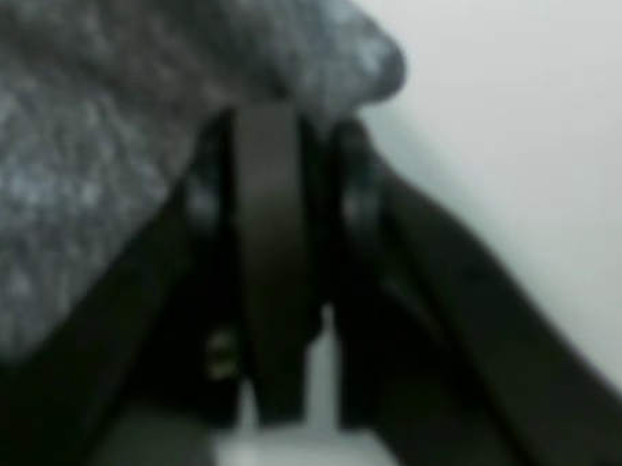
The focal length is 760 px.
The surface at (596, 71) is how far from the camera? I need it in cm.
It's roughly 17.7cm from the lens.
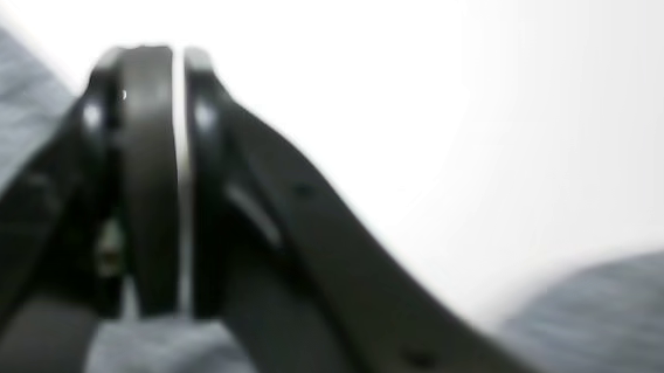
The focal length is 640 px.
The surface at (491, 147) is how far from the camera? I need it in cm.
It's roughly 23.8cm from the lens.
